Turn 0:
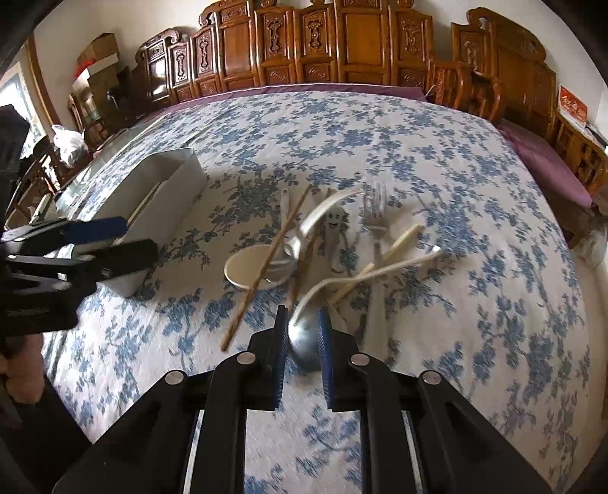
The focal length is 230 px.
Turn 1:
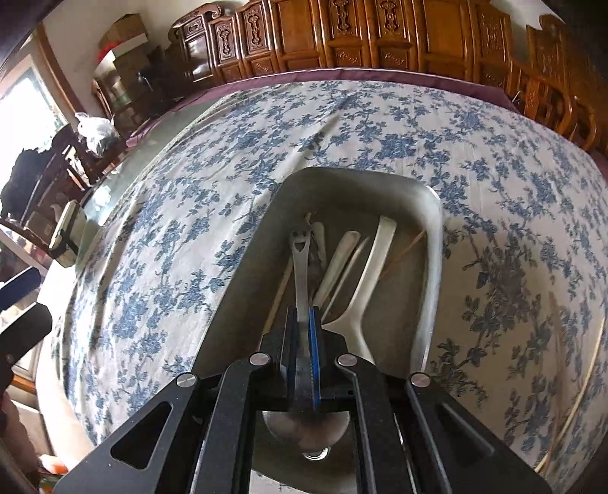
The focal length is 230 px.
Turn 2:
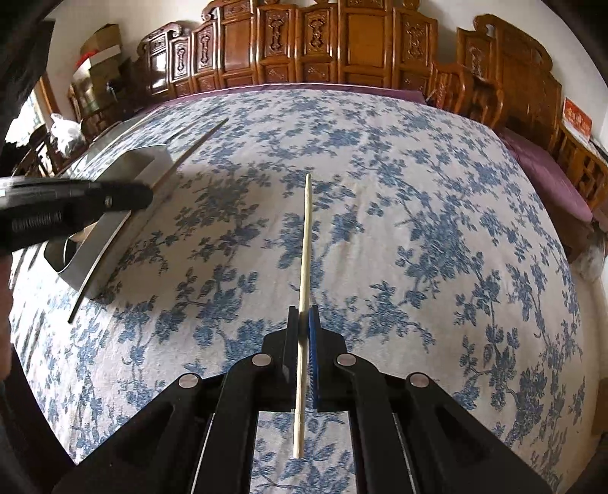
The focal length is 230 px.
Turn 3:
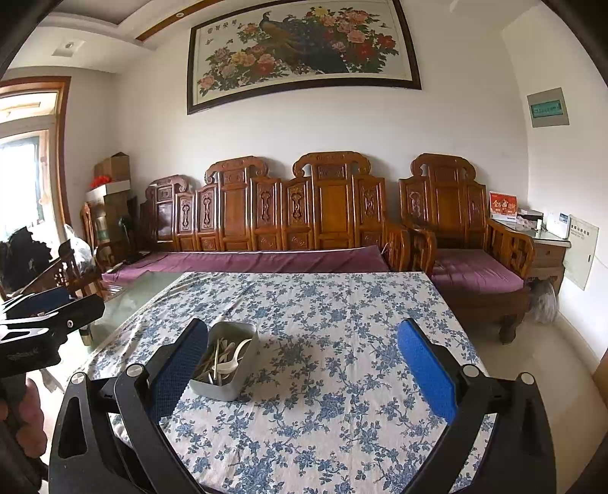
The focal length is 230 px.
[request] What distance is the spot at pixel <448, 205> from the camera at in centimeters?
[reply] 136.1
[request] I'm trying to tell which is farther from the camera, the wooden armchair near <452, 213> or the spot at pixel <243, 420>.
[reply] wooden armchair near <452, 213>
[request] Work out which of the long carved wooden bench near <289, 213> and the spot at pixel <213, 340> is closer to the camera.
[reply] spot at pixel <213, 340>
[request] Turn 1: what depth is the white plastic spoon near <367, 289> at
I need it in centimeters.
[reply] 16.1
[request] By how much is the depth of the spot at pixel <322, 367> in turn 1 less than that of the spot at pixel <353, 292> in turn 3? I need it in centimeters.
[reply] 71.1
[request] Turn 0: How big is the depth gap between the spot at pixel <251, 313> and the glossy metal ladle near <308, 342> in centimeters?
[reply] 3.1
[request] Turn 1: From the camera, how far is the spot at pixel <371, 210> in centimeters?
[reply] 19.4
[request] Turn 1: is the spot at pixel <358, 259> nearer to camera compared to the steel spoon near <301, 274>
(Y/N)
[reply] N
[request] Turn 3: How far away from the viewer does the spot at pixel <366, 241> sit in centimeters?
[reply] 150.9
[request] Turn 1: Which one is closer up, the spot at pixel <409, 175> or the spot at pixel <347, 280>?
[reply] spot at pixel <347, 280>
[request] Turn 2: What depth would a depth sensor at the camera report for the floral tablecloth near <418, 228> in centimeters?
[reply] 20.1
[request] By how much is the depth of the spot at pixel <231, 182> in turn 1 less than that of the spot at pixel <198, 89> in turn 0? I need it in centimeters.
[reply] 84.8
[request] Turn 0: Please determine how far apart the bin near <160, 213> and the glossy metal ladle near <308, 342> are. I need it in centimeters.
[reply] 21.0
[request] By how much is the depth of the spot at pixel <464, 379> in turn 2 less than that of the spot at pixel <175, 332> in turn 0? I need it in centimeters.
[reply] 6.1
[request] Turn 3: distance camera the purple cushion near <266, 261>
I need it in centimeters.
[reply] 141.0
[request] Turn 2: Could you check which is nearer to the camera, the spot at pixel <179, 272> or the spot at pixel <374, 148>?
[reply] spot at pixel <179, 272>
